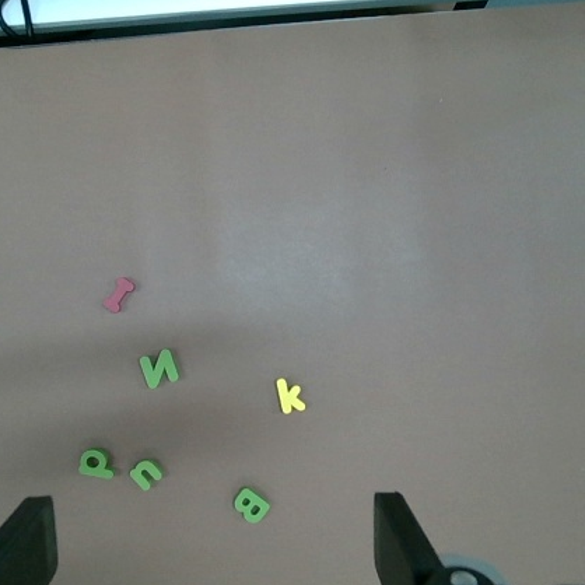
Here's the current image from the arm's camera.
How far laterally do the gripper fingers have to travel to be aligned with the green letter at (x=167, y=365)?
6.5 cm to the left.
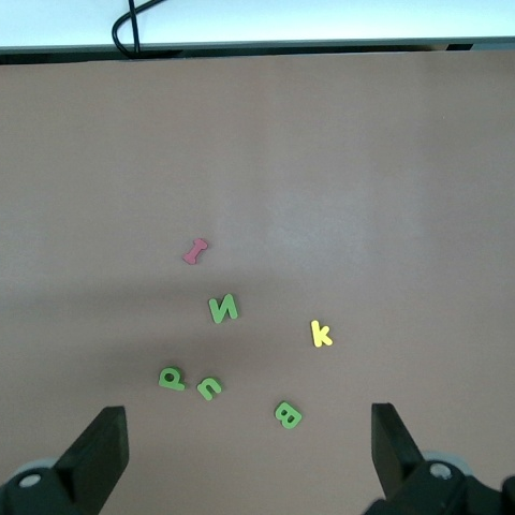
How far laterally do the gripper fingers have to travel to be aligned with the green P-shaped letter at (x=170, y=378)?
11.9 cm to the left.
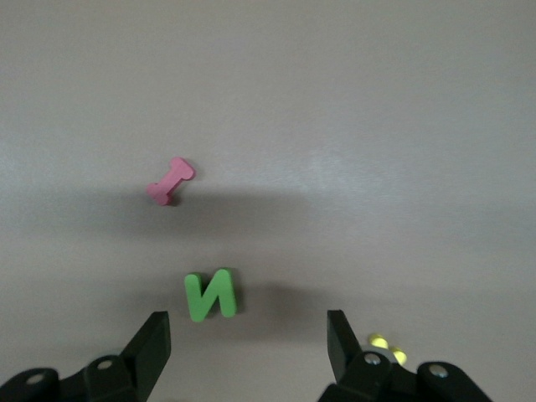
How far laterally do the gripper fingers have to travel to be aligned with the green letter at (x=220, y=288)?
2.1 cm to the left.
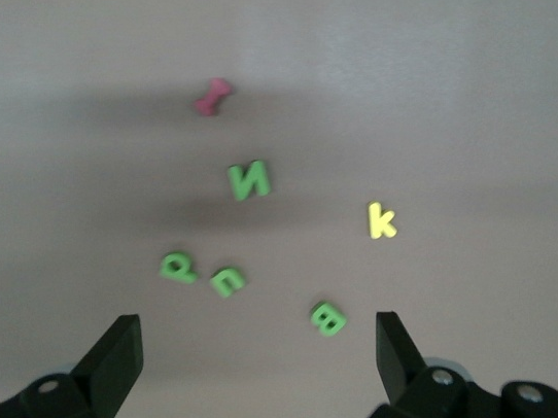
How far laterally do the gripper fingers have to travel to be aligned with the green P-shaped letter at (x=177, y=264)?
8.9 cm to the left.
